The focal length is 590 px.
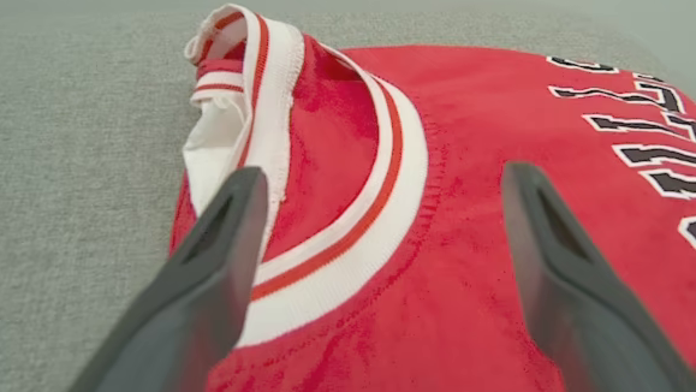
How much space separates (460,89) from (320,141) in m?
0.078

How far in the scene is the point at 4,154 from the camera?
21.8 centimetres

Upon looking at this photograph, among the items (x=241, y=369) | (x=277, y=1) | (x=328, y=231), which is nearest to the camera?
(x=241, y=369)

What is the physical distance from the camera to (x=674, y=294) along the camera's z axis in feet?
0.588

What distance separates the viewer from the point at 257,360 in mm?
161

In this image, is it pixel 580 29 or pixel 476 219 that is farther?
pixel 580 29

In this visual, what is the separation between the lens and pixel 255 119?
7.84 inches

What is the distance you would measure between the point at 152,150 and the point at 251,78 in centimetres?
5.2

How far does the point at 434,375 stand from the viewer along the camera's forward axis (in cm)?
16.1

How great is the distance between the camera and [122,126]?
234 millimetres

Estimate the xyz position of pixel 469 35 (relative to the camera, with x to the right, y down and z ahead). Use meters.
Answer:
(0.067, -0.089, 0.319)

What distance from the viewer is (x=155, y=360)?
0.073m

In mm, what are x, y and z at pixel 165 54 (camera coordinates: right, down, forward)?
(-87, -68, 279)

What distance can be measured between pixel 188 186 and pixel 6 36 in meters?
0.158

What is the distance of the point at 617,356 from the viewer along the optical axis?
7.2cm

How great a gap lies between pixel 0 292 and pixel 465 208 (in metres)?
0.145

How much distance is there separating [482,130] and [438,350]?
0.096 m

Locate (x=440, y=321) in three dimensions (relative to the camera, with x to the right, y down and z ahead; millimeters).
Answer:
(26, 35, 172)

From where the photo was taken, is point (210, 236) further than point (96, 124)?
No

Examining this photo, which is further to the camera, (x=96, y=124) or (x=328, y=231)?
(x=96, y=124)

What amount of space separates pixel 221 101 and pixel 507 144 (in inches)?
4.23

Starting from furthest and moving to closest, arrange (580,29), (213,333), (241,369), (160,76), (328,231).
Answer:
(580,29)
(160,76)
(328,231)
(241,369)
(213,333)

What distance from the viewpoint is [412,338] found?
0.549 ft
